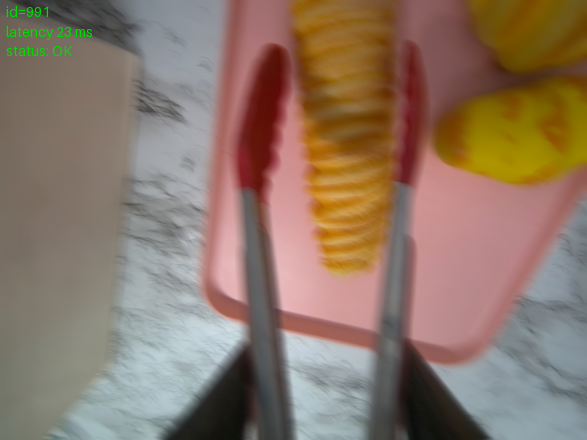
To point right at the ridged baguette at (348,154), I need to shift 1.3 centimetres to the right and 5.3 centimetres up.
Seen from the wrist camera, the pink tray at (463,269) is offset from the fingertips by 12.1 centimetres to the right.
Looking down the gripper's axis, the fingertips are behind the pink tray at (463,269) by 11.1 centimetres.
